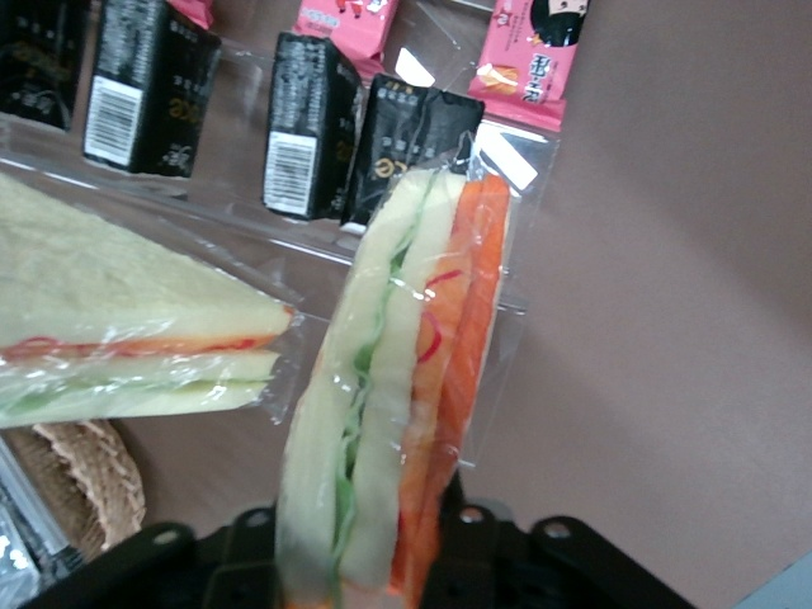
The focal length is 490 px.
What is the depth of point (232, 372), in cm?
19.7
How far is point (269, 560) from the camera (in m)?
0.10
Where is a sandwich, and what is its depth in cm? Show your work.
Position in the image: (382, 418)
Edges: (312, 371), (471, 411)
Size in pixels = √((471 − 312)² + (411 − 371)²) = 164 px
True size ≈ 4.3 cm
Distance from the camera = focal length × true size / size in pixels = 490 × 4.3 / 164 = 12.8 cm
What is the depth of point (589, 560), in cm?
9.2
